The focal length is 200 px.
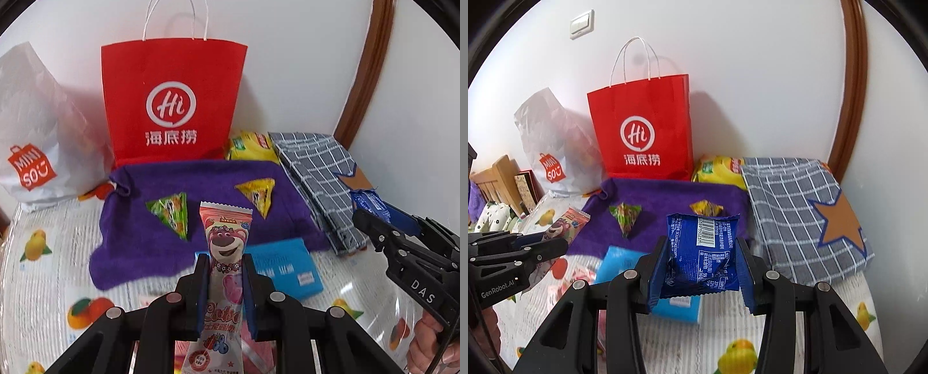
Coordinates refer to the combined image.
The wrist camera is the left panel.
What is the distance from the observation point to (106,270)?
0.20 m

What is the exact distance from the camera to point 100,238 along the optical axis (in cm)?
26.1

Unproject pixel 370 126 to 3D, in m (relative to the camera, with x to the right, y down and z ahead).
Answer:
(0.472, -0.220, 0.519)

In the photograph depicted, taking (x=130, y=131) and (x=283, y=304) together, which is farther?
(x=130, y=131)

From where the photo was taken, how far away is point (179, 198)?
27.3 centimetres

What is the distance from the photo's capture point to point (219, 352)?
0.226 feet

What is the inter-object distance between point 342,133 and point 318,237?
1.579 feet

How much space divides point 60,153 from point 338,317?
37.3 centimetres

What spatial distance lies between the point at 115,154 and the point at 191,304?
0.35 m

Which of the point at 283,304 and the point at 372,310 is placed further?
the point at 372,310

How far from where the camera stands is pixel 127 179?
334 mm

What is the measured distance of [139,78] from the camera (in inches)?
9.83

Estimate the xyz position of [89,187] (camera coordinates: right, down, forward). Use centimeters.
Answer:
(-27.5, -0.7, 31.9)

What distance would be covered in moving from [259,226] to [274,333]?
11.10 inches

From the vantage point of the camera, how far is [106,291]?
20.4 cm

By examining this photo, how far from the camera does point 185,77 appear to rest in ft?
0.90

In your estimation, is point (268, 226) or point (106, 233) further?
point (268, 226)
